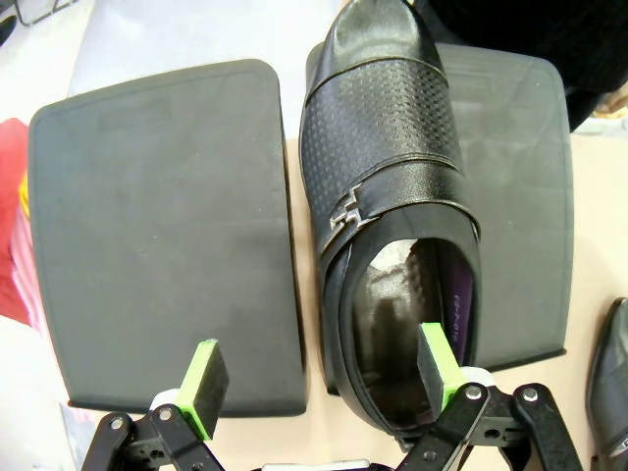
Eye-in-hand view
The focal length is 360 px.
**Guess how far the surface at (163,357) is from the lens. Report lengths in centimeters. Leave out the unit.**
23.5

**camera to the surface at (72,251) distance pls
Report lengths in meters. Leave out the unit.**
0.224

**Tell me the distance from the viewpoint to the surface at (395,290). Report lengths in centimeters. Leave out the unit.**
20.3

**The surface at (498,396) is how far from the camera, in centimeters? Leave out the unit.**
9.0

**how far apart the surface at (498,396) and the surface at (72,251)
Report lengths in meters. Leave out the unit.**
0.276

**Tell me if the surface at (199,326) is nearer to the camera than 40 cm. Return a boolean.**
true

